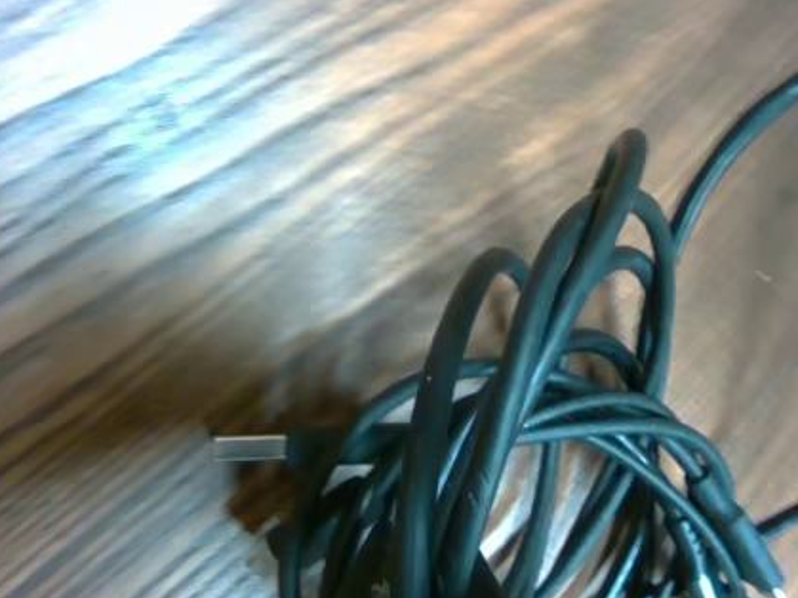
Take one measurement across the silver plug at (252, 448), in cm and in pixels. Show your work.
Physical span ≈ 1.5 cm
Edge pixels: (212, 448), (286, 448)
Span in pixels = 286 - 212 = 74 px
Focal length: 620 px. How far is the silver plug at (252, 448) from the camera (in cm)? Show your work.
Distance = focal length × physical span / span in pixels = 620 × 1.5 / 74 = 12.6 cm
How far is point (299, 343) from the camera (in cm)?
12.7
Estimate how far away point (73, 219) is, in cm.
10.9
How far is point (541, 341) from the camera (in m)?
0.09
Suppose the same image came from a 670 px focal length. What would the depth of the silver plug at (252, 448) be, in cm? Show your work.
Distance = focal length × physical span / span in pixels = 670 × 1.5 / 74 = 13.6 cm
